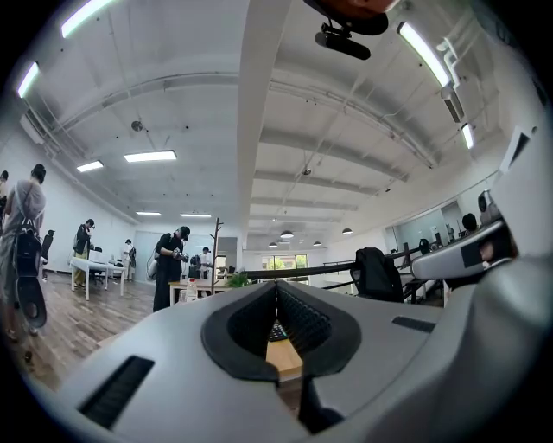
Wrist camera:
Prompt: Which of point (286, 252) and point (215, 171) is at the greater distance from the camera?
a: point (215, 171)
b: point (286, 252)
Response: b: point (286, 252)

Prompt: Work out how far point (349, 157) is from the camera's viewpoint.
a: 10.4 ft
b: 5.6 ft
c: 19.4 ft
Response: a: 10.4 ft

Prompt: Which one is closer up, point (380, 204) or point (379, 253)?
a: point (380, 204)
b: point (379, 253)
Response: b: point (379, 253)

